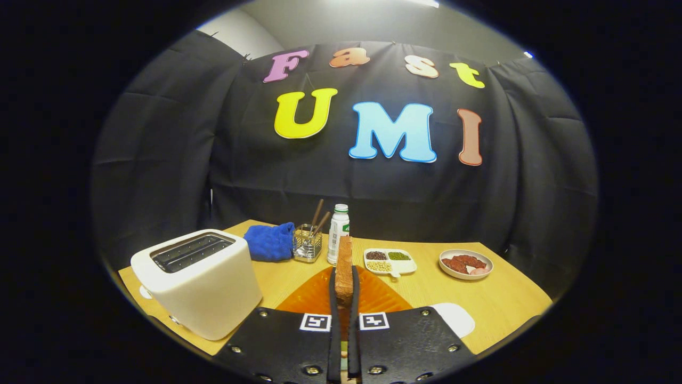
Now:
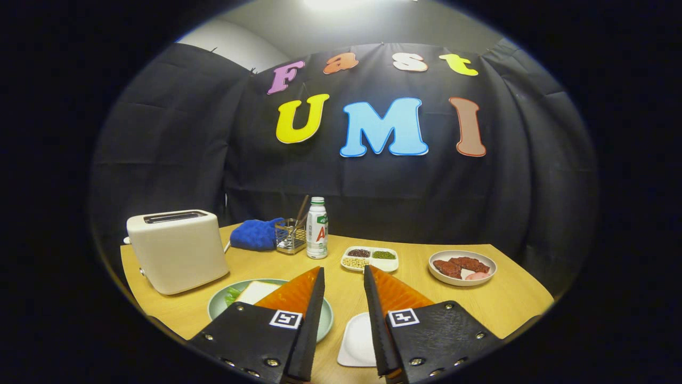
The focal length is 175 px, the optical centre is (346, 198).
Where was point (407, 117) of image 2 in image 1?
[419, 124]
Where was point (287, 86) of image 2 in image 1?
[287, 76]
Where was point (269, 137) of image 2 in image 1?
[266, 130]
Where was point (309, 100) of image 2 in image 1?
[314, 93]
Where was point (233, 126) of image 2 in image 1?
[222, 115]
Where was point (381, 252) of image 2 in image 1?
[394, 252]
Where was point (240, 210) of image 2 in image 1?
[231, 209]
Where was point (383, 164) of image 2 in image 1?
[393, 168]
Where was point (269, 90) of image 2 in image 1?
[266, 78]
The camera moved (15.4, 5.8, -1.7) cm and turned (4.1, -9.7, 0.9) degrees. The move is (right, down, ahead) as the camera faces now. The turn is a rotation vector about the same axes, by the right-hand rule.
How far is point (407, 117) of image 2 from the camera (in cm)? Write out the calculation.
Same point in image 1: (419, 124)
Lens distortion: too large to triangulate
Depth by eye ~ 62.0 cm
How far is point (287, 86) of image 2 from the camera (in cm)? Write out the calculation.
Same point in image 1: (287, 76)
Lens distortion: too large to triangulate
Depth by eye ~ 85.0 cm
